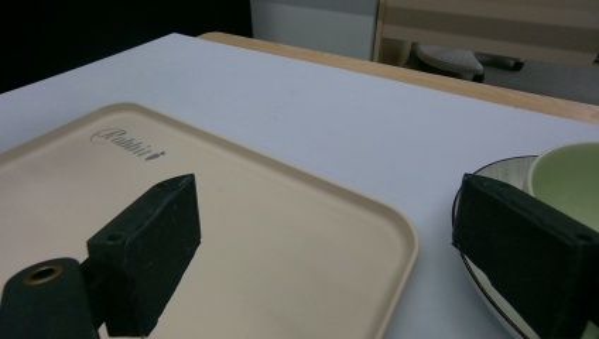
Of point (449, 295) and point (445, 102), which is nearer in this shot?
point (449, 295)

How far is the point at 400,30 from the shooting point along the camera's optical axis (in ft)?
4.413

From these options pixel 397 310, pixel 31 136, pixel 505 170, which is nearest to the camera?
pixel 397 310

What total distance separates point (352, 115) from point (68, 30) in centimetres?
95.9

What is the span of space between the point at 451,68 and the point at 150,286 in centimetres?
190.8

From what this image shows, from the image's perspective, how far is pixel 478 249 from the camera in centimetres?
8.5

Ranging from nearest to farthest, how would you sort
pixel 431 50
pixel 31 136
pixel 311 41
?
pixel 31 136
pixel 311 41
pixel 431 50

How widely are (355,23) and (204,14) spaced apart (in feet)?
2.158

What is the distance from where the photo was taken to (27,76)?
834 millimetres

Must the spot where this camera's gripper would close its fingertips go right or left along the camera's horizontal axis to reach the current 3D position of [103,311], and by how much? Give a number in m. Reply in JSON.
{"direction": "left", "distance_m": 0.049}

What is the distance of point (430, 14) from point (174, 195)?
4.753 ft

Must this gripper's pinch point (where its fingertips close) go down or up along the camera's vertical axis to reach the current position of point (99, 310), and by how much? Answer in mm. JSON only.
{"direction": "down", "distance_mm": 22}

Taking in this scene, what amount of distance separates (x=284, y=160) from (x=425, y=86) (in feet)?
0.869

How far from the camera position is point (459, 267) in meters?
0.200

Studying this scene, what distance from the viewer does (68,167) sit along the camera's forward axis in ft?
0.962

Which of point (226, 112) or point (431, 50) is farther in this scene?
point (431, 50)

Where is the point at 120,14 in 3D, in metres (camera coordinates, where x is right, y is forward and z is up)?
(-0.575, 0.983, 0.498)

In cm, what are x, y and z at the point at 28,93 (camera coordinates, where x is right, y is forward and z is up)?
(-37.7, 42.6, 10.5)

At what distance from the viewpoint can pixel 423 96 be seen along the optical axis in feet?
1.239

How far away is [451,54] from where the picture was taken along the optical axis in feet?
5.680

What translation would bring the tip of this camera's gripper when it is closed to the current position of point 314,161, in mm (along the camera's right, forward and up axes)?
(5, 175, 13)

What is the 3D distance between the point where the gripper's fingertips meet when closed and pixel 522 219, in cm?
6.0

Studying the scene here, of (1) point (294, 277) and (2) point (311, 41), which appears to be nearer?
(1) point (294, 277)

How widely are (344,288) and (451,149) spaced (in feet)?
0.604

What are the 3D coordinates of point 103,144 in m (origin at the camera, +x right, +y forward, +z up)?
(-0.204, 0.320, 0.026)

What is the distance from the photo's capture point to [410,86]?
0.399 metres

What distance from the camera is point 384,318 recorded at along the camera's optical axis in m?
0.166
